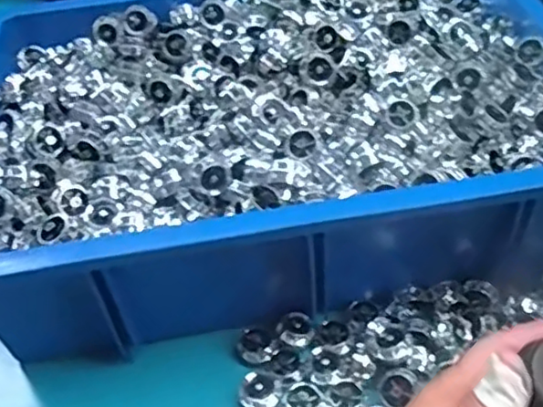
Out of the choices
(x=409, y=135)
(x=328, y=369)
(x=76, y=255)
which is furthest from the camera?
(x=409, y=135)

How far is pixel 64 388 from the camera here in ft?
1.49

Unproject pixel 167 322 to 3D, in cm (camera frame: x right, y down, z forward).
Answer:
(-6.8, 7.8, 42.4)

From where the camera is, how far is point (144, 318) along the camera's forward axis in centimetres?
41.2

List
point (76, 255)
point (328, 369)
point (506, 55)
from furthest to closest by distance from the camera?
point (506, 55) > point (328, 369) > point (76, 255)

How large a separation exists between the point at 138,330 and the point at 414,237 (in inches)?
7.35

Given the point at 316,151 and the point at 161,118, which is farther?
the point at 161,118

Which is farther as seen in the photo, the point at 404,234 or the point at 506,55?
the point at 506,55

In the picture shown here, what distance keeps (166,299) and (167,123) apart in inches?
5.82

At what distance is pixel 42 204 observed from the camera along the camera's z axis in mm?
428

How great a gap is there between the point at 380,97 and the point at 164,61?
0.612 ft

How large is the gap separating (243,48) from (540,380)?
34.7 centimetres

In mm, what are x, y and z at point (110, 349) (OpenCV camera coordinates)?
(-107, 97, 432)

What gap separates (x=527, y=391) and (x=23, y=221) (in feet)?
1.04

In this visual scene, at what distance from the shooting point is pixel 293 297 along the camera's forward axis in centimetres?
42.3

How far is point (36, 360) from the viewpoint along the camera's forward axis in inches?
17.25

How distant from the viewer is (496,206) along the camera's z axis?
0.38m

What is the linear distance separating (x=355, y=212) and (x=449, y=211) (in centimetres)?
5.9

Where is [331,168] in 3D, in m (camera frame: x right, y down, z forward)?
(0.039, -0.022, 0.415)

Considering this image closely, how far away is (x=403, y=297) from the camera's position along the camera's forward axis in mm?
430

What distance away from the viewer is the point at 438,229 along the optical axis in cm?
39.3

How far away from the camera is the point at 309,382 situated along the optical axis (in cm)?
40.1

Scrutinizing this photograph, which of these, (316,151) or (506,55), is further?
(506,55)
